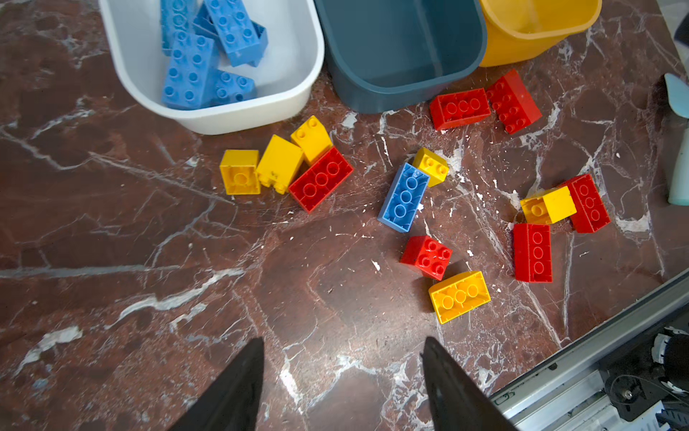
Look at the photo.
If the picture loses rows of pixels from its bottom, does the small yellow brick at column 429, row 162 outlast the red square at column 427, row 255? Return JSON.
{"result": "yes"}
In pixel coordinates with the origin at the top-left and y increasing downward, which has the larger y value: the small yellow brick at column 429, row 162 or the red square? Return JSON.
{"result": "the red square"}
After a quarter turn to the left, which edge would the yellow block at column 460, row 293 be closer to, the bottom or top? Return JSON.
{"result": "top"}
